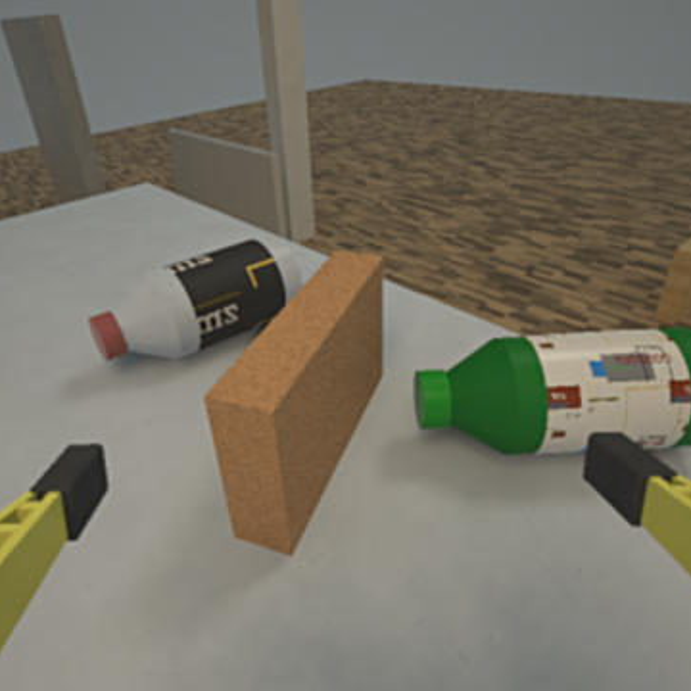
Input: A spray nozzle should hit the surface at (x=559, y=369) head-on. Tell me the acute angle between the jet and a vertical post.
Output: 30 degrees.
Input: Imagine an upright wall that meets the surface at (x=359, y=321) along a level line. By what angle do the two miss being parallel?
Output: 0 degrees.
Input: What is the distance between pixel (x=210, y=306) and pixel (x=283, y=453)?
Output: 0.166 m.
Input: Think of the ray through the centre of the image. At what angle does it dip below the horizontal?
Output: 33 degrees.
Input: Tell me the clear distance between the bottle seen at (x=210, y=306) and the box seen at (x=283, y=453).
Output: 0.062 m.
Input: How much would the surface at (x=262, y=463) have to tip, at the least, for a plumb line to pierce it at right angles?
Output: 90 degrees.
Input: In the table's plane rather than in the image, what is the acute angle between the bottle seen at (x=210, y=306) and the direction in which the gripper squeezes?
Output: 34 degrees.
